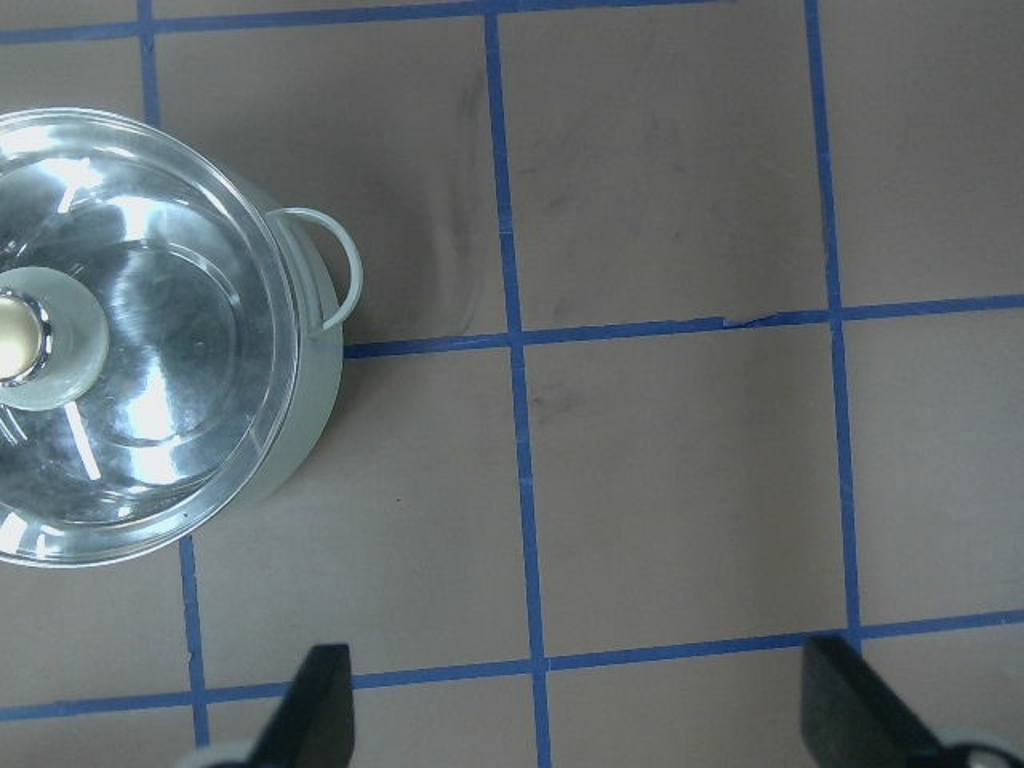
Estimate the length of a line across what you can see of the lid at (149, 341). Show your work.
Actual size ~ 22.2 cm
Endpoints: (149, 127), (149, 549)
Size in pixels = 549 - 127 = 422 px
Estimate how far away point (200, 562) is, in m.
0.524
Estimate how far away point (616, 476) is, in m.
0.539
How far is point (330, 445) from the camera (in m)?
0.527
